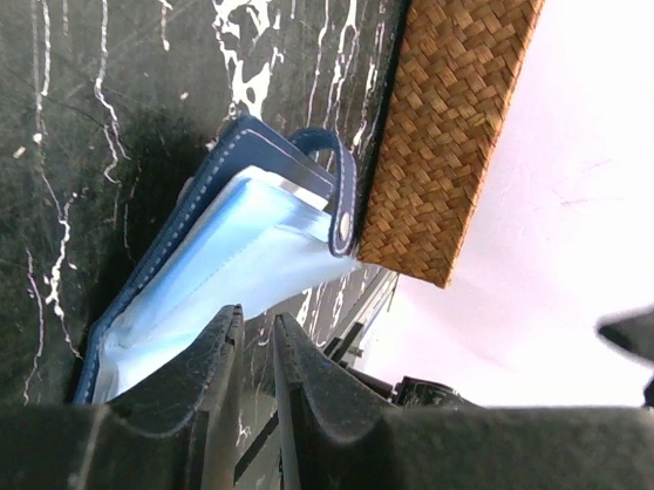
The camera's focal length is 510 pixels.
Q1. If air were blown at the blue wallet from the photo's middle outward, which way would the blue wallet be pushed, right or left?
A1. left

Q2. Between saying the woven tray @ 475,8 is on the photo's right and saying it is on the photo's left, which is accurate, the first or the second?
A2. the first

